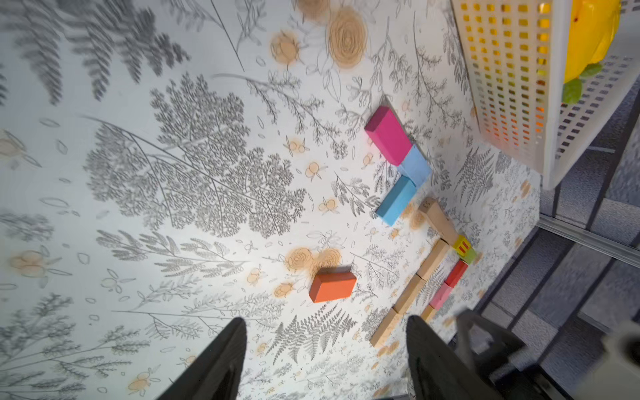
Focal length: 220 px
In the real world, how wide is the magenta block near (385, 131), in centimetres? Just about 3.3 centimetres.
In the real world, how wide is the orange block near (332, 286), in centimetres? Just about 3.4 centimetres.
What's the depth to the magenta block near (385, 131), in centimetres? Roughly 22.6 centimetres from the viewpoint.
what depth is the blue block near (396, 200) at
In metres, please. Estimated at 0.282 metres.
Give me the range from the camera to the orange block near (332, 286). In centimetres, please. The camera is 27.8 centimetres from the orange block near (332, 286).
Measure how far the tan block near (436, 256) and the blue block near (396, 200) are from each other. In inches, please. Best guess: 7.8 inches.
